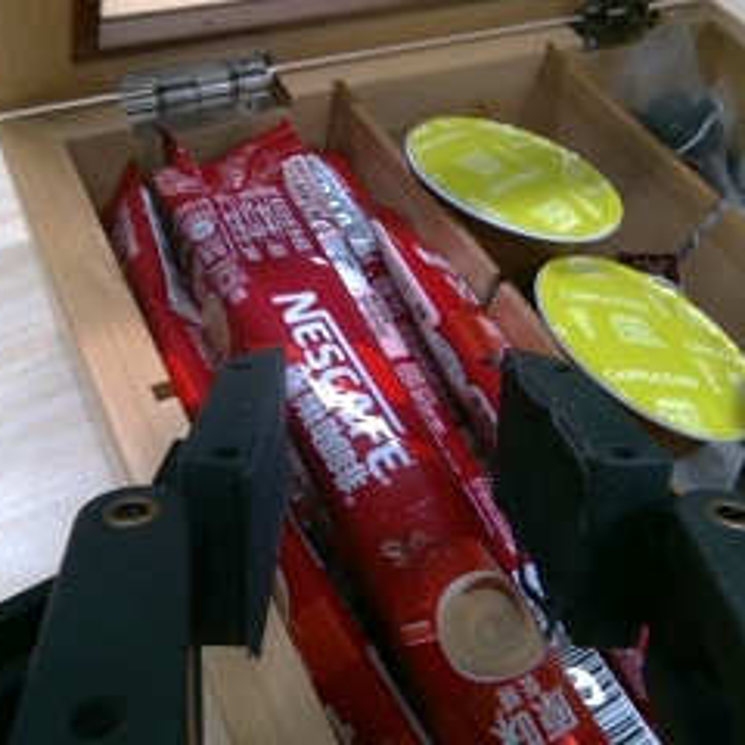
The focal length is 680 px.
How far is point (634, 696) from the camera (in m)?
0.099
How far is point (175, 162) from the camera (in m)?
0.149
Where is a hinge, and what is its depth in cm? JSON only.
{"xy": [194, 94], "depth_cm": 15.5}
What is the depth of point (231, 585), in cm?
7.4
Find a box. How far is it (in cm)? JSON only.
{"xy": [389, 66], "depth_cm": 17.3}
